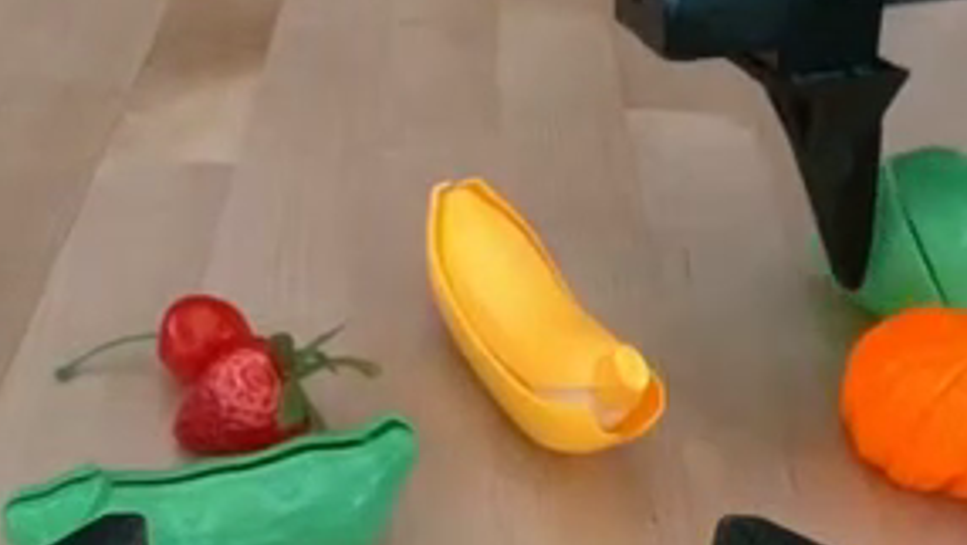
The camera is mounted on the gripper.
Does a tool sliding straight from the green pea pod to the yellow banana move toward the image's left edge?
no
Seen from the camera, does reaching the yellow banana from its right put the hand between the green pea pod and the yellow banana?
no
